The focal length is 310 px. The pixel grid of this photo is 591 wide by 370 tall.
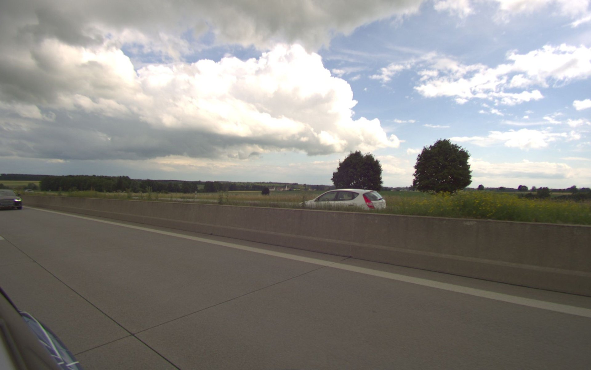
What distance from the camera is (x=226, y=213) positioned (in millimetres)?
9274

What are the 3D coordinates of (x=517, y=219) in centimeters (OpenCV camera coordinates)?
(357, 55, 484)

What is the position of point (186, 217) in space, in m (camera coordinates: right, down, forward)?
(-3.67, 1.14, 10.75)

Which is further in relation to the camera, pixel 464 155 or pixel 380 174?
pixel 380 174

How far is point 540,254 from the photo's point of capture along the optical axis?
4404mm

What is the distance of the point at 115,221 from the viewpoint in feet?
46.0

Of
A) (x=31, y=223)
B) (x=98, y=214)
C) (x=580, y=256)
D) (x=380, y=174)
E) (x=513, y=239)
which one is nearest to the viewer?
(x=580, y=256)

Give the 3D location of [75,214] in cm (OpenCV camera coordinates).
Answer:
(-1317, 181, 1876)

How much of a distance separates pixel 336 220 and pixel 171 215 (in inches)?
281

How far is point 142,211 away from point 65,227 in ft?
9.26

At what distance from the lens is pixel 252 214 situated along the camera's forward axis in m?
8.52

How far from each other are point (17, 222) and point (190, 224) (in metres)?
10.0

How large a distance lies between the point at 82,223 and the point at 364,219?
42.5 ft

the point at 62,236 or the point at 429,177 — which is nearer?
the point at 62,236

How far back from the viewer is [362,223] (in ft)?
20.7

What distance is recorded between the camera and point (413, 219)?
5673 mm

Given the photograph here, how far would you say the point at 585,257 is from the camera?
412cm

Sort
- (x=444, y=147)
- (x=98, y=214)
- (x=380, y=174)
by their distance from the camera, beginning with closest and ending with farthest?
(x=98, y=214)
(x=444, y=147)
(x=380, y=174)

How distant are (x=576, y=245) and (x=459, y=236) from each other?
56.2 inches

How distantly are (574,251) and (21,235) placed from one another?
46.1ft

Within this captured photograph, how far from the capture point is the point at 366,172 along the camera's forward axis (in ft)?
130

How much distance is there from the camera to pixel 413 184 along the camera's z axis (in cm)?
3650

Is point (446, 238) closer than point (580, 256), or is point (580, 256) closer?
point (580, 256)
